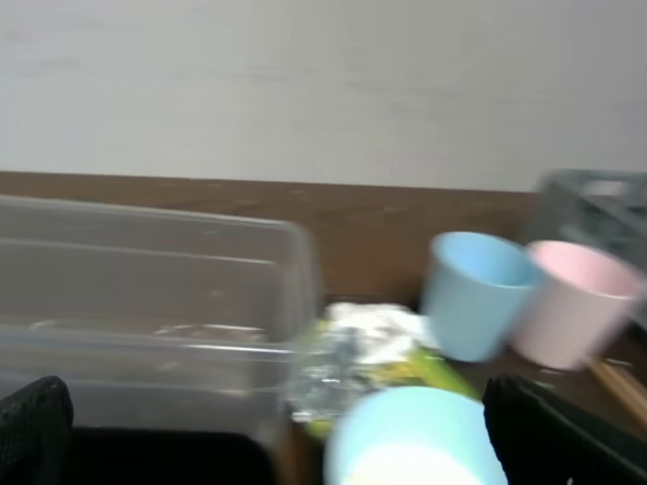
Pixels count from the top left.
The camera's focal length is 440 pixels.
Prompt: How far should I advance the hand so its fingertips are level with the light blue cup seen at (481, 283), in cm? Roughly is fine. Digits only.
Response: 18

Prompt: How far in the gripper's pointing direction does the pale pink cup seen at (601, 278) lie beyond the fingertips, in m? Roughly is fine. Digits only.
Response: 0.22

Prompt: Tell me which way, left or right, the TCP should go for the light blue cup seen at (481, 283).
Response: right

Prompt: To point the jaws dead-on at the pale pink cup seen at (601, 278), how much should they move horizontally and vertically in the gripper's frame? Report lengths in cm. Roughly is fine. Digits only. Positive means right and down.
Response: (25, 10)

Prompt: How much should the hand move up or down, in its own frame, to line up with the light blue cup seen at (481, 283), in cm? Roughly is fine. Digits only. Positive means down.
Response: 8

